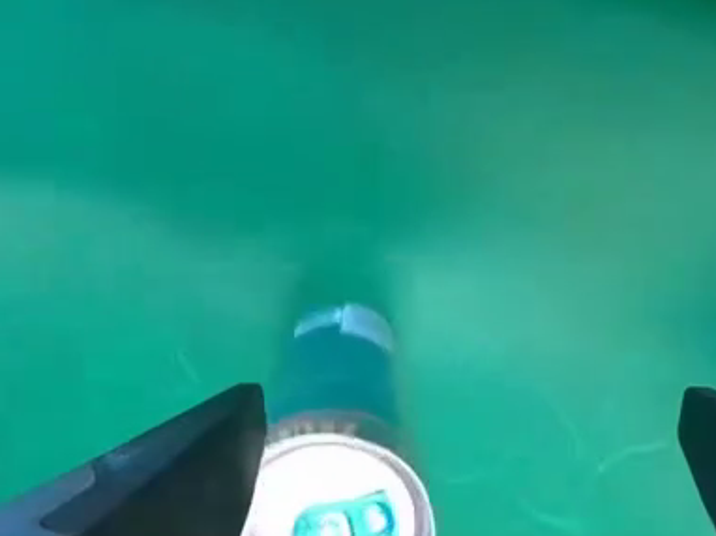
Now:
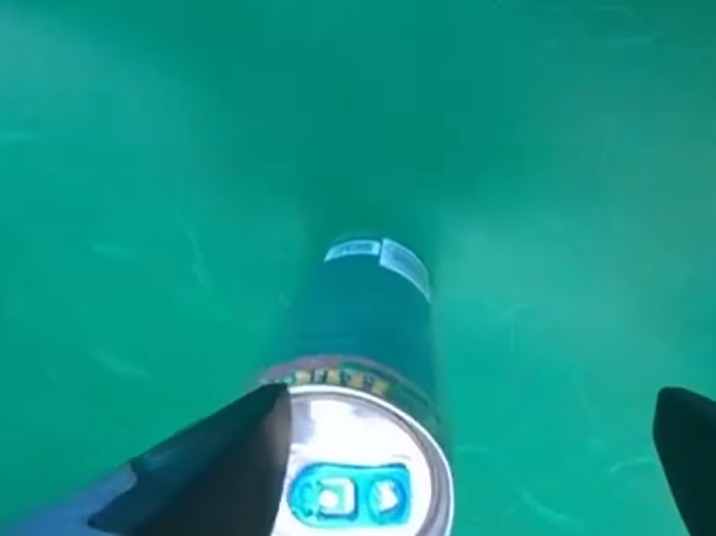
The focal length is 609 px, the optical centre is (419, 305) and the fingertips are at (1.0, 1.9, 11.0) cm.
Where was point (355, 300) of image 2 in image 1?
[324, 364]
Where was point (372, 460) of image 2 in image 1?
[357, 492]
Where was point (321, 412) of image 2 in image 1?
[305, 460]
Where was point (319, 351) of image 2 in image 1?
[296, 411]
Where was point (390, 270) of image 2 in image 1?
[352, 333]
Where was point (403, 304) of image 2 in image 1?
[368, 358]
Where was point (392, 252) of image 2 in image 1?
[353, 315]
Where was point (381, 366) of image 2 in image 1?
[351, 412]
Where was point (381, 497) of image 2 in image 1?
[371, 522]
